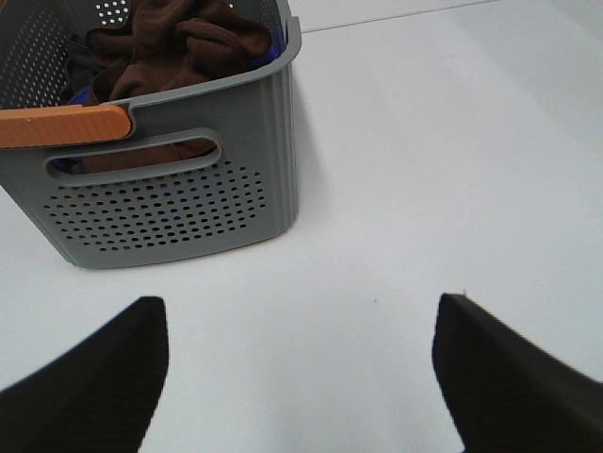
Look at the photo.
estimated depth of the crumpled brown towel at 180,52 ... 46 centimeters
viewer distance to the grey perforated basket at 171,202 ... 37 centimeters
fingertip-to-grey perforated basket at 171,202 lateral offset ... left 10 centimeters
